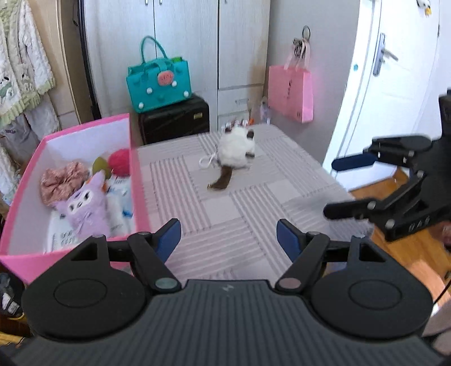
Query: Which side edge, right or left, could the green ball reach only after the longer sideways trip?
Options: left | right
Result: right
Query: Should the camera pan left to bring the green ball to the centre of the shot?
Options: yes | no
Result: yes
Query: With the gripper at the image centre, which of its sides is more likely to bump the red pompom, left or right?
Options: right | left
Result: left
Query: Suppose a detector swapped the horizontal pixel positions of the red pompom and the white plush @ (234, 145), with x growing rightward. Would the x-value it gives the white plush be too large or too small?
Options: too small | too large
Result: too small
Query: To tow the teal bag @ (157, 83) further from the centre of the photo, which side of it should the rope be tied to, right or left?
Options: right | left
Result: left
